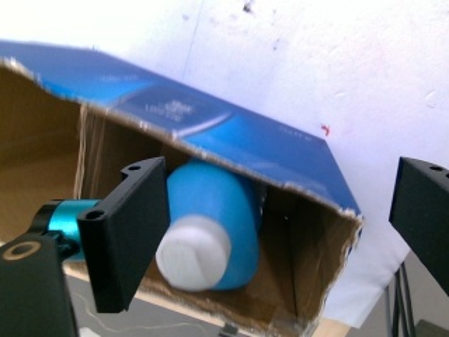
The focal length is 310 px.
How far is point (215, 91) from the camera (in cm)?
30.4
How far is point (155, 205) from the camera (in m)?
0.09
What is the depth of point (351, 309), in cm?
38.1
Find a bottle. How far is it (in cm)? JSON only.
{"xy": [228, 204], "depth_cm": 15.3}
